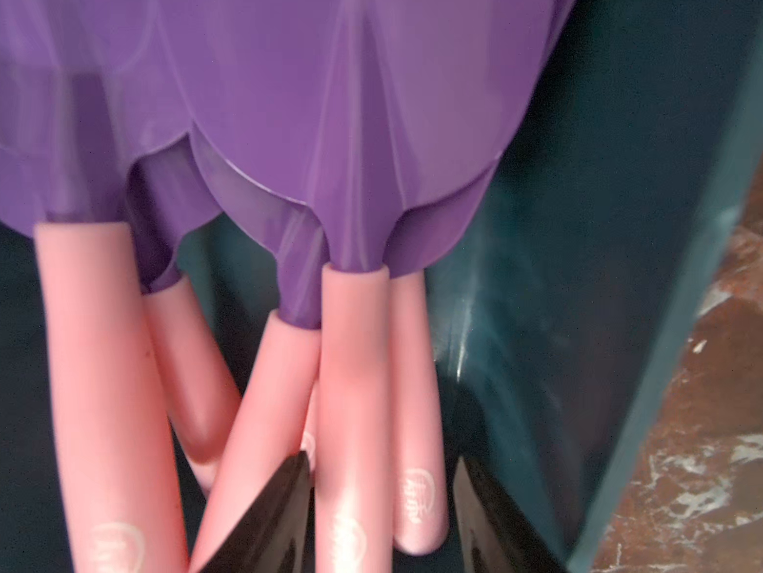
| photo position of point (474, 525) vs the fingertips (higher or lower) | lower |
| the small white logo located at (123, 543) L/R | left |
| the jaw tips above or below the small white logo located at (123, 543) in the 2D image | above |
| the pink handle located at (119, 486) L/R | left |
